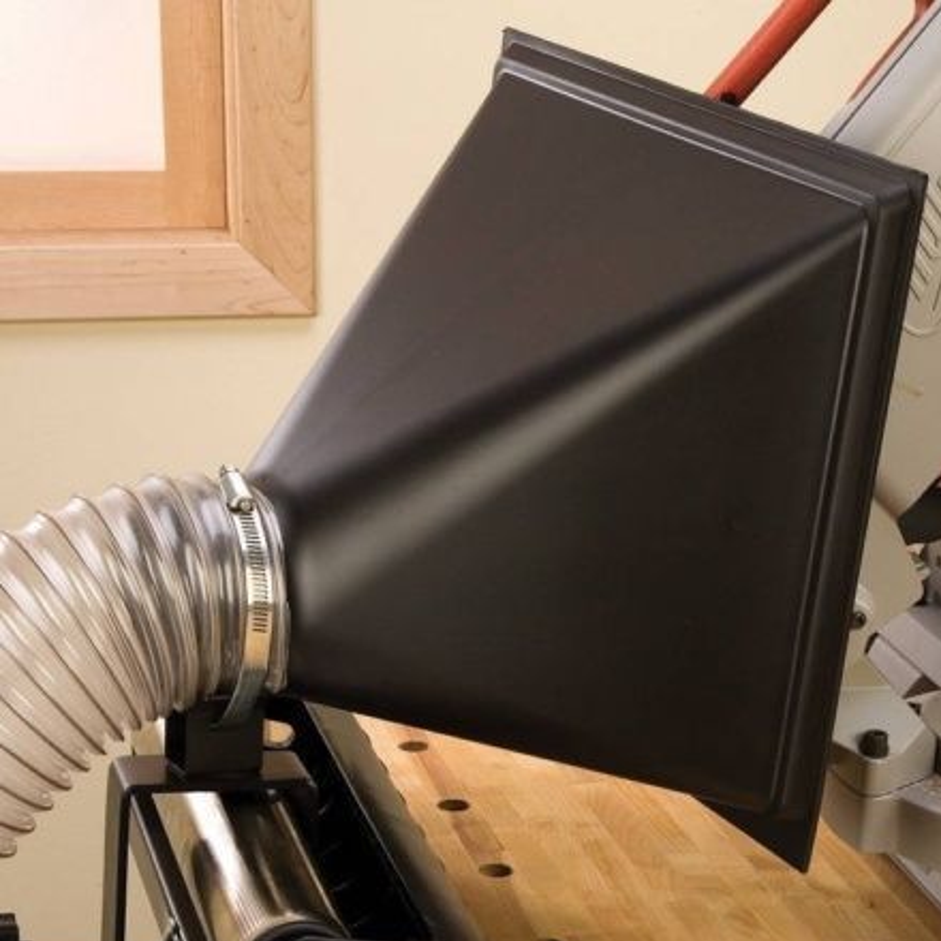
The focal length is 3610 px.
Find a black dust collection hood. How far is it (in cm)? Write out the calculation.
Location: (604, 439)
Edges: (540, 753), (681, 93)
Size in the image = sqrt((681 - 540)^2 + (753 - 93)^2) = 675 px
Real size ≈ 30.2 cm
Distance from the camera = focal length * real size / size in the image = 3610 * 30.2 / 675 = 161.5 cm
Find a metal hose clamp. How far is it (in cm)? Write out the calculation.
Location: (253, 591)
Edges: (234, 469), (253, 706)
Size in the image = sqrt((253 - 234)^2 + (706 - 469)^2) = 238 px
Real size ≈ 10.6 cm
Distance from the camera = focal length * real size / size in the image = 3610 * 10.6 / 238 = 160.8 cm
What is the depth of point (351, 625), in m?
1.60
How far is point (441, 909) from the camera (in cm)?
167.4
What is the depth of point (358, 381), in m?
1.62
